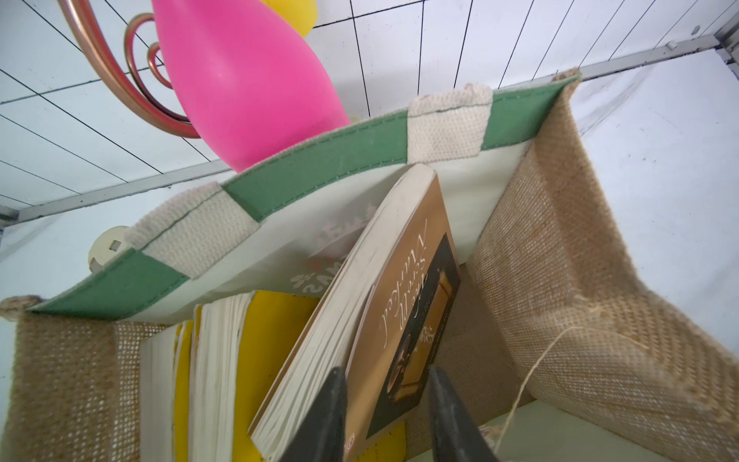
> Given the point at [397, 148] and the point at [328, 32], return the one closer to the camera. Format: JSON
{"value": "point at [397, 148]"}
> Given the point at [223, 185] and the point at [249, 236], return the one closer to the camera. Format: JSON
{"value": "point at [223, 185]"}
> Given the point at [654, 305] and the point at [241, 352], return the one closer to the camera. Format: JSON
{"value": "point at [654, 305]"}
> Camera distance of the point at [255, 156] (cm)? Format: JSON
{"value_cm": 12.9}
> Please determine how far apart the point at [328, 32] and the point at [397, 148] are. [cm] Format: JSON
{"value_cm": 22.6}
